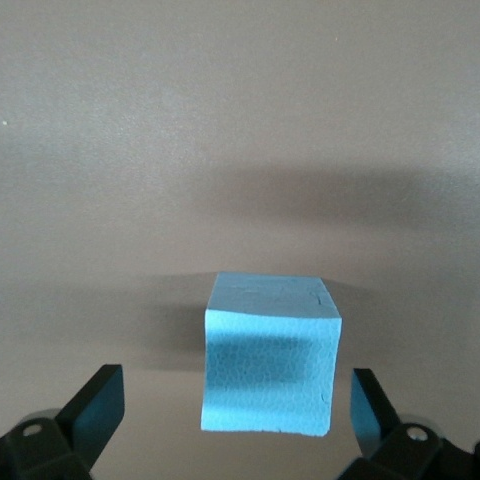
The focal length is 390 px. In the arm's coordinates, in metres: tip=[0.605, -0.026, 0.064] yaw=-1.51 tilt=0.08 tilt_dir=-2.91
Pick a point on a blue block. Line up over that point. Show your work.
Blue block: at (273, 327)
Where the gripper would land: (238, 384)
Error right in the picture ≈ 0.016 m
Error up in the picture ≈ 0.025 m
Picture right, in the arm's axes = (cos(yaw), sin(yaw)) = (cos(-1.51), sin(-1.51)) = (0.061, -0.998)
Picture up, in the arm's axes = (-sin(yaw), cos(yaw)) = (0.998, 0.061)
Move = error right × picture right + error up × picture up = 0.016 × (0.061, -0.998) + 0.025 × (0.998, 0.061) = (0.026, -0.014) m
New position = tip + move = (0.605, -0.026) + (0.026, -0.014) = (0.631, -0.040) m
Length of the move = √(0.026² + (-0.014)²) = 0.030 m
Lined up already (within 0.02 m)? 0.030 ≥ 0.02, so no
